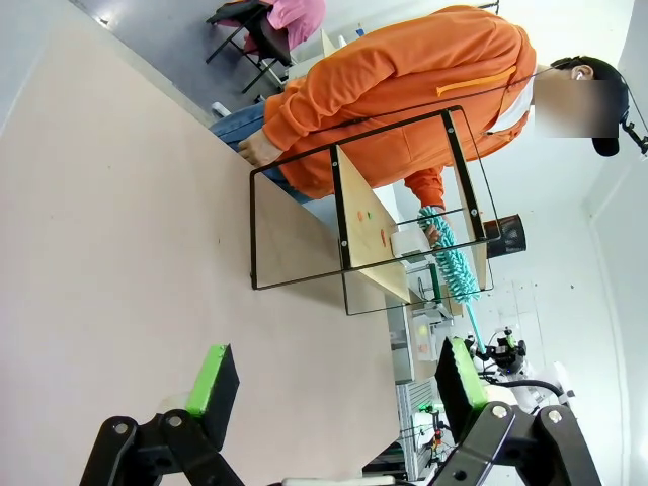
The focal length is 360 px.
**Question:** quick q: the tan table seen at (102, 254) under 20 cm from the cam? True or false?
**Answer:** false

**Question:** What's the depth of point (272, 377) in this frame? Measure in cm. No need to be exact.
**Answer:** 53 cm

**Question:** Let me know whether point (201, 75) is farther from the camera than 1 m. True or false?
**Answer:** true

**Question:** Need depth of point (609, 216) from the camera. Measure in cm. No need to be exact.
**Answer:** 304 cm

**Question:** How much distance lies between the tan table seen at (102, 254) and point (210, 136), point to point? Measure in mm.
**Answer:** 290 mm

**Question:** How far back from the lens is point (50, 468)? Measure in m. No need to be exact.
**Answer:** 0.18 m

